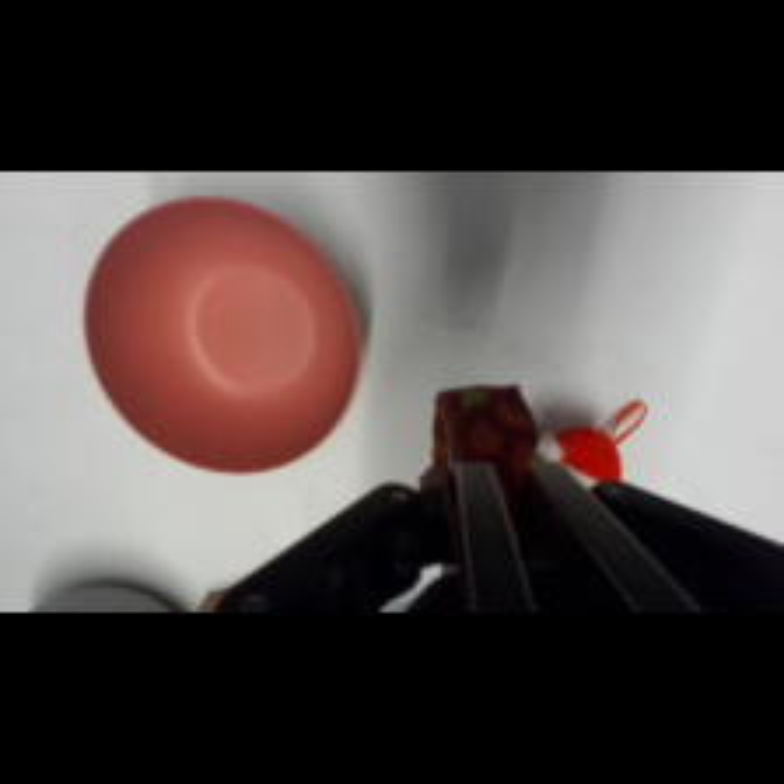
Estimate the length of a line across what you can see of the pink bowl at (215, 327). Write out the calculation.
Real size ≈ 17.2 cm
Edge pixels: (119, 233), (322, 436)
Size in pixels = √((322 - 119)² + (436 - 233)²) = 287 px
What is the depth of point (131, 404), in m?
0.28
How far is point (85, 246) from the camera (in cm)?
30.5
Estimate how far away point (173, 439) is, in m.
0.29
